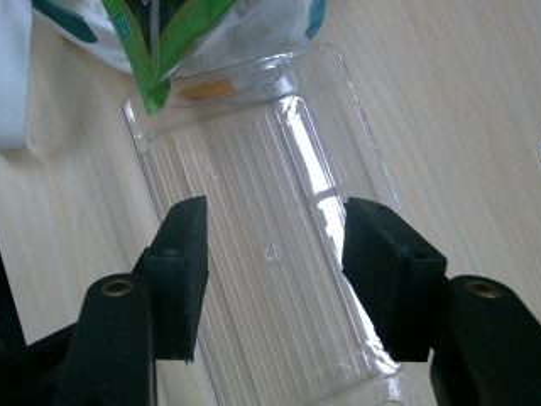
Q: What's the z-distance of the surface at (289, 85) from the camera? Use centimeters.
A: 33.1cm, roughly.
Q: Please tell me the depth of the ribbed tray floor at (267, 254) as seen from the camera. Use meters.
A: Approximately 0.308m.
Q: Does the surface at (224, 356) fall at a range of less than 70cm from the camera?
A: yes
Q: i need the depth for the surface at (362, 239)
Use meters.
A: I'd estimate 0.094m.
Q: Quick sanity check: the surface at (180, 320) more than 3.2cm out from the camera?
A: yes
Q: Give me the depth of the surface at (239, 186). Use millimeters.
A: The surface at (239, 186) sits about 312mm away.
